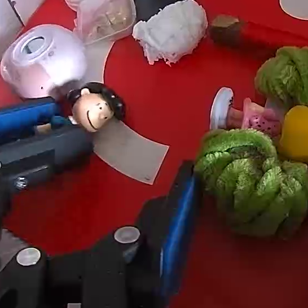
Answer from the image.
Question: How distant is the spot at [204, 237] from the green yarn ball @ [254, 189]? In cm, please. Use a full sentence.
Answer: The real-world distance between the green yarn ball @ [254, 189] and the spot at [204, 237] is approximately 3 cm.

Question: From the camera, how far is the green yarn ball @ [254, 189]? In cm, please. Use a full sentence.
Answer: The green yarn ball @ [254, 189] has a depth from the camera of 10 cm.

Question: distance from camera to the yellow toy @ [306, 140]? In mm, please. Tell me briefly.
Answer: The yellow toy @ [306, 140] sits 111 mm from the camera.

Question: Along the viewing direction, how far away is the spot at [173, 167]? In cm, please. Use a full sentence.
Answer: The spot at [173, 167] appears at a camera distance of 14 cm.

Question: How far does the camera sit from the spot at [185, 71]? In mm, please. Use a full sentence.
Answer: The spot at [185, 71] lies at roughly 161 mm from the camera.

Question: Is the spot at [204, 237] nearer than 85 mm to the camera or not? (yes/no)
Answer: No

